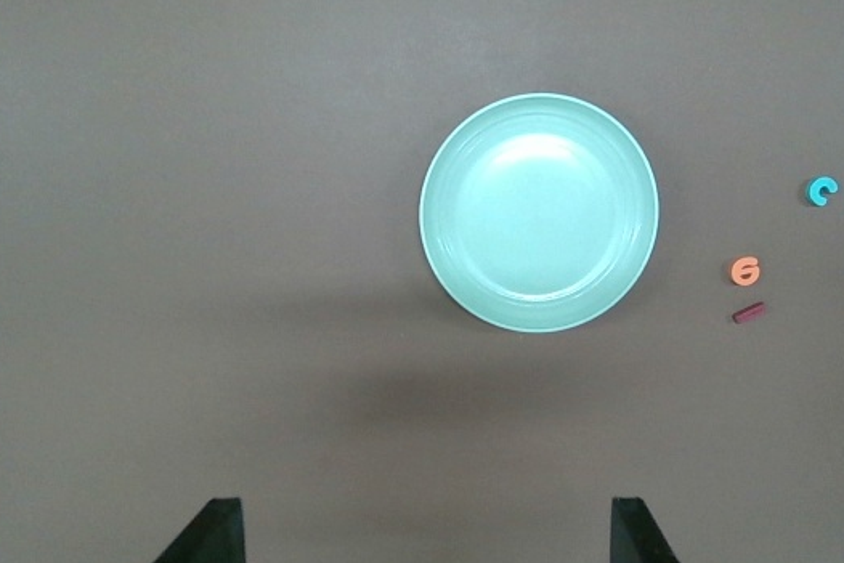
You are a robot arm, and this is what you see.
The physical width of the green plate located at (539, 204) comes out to 0.197 metres.
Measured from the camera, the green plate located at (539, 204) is 0.532 metres away.
